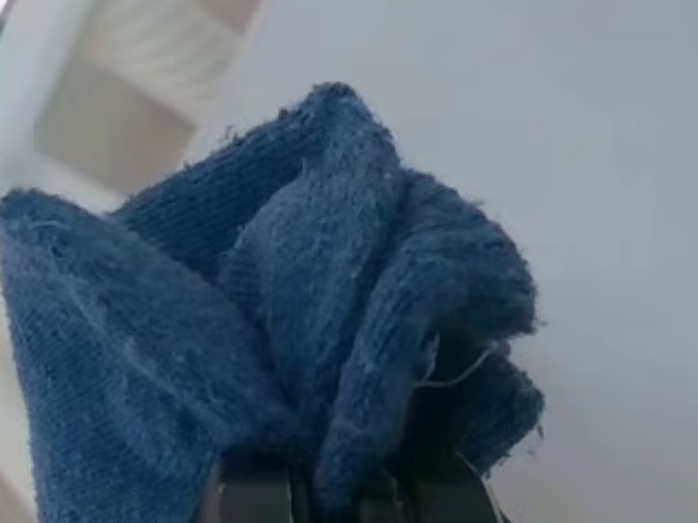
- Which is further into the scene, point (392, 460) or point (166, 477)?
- point (166, 477)
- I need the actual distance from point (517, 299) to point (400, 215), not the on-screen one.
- ~14 millimeters
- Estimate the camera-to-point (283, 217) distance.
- ~92 millimeters
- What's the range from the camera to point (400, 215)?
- ~86 millimeters
